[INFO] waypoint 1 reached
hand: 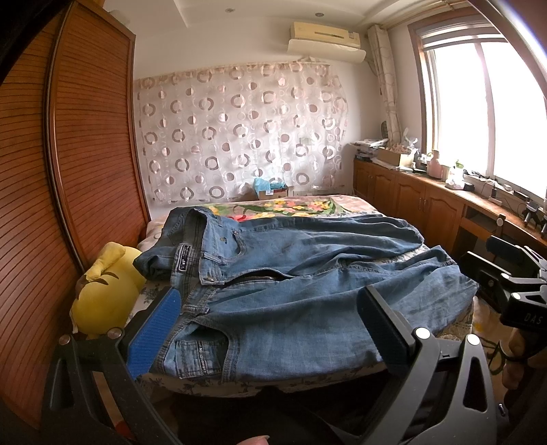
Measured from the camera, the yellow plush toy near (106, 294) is 0.40 m away.
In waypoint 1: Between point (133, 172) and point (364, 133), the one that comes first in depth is point (133, 172).
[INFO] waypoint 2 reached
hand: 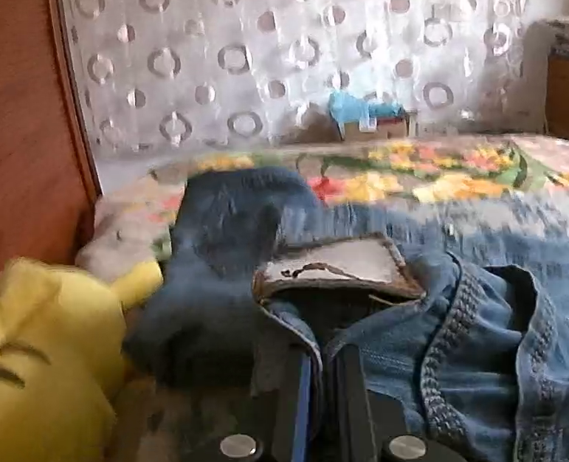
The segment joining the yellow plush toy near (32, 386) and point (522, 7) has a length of 2.28 m.
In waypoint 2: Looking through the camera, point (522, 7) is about 1.75 m away.
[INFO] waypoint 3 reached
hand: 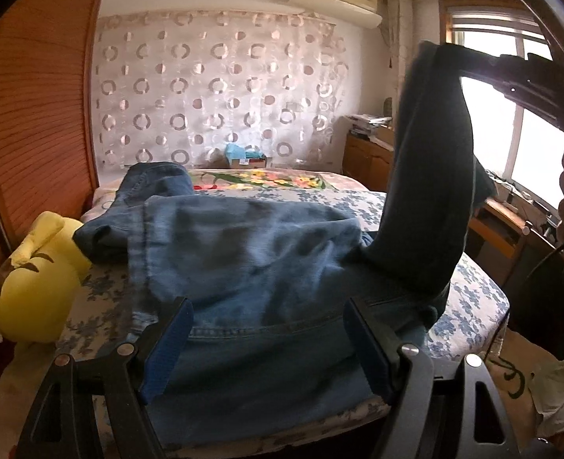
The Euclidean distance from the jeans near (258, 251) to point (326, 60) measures 2.18 m.
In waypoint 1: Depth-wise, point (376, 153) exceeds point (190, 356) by 1.60 m.
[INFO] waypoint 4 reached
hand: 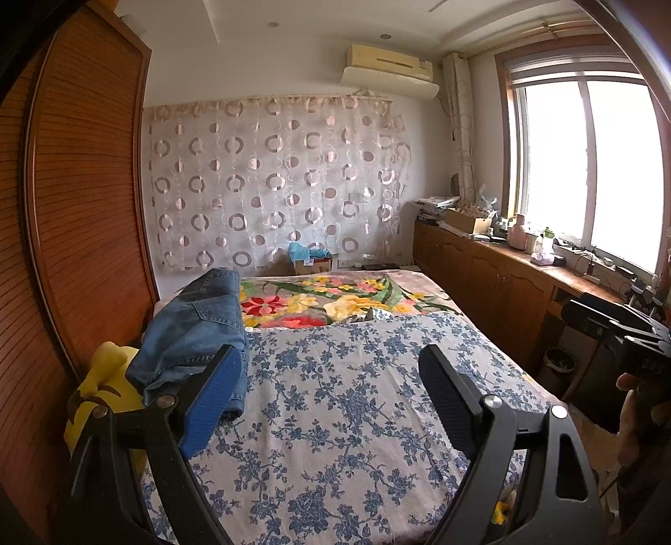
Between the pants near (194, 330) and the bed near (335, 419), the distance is 0.24 m.
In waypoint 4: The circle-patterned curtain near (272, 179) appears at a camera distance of 1.84 m.
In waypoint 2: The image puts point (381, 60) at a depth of 1.92 m.
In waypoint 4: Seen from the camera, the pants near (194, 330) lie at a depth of 0.33 m.
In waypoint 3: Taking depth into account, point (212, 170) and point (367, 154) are 1.33 m apart.
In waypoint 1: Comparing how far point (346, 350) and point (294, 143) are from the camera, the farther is point (294, 143).
